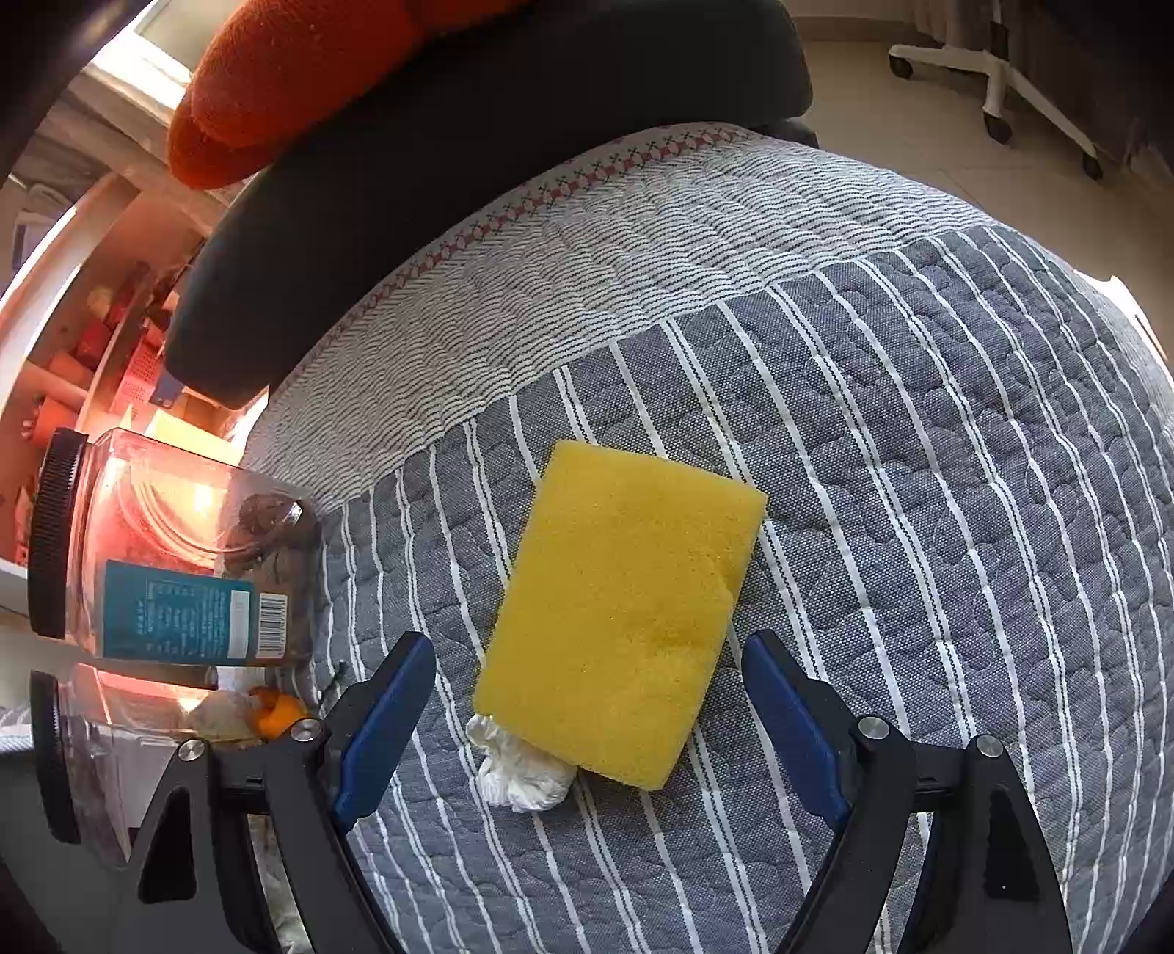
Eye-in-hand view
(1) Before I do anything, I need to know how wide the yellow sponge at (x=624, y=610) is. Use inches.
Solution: 2.2 inches wide.
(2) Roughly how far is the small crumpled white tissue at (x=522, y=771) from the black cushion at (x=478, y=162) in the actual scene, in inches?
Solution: Straight line: 11.2 inches.
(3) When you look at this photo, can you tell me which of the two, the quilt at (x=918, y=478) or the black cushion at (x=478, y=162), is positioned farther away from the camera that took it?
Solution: The black cushion lies farther out.
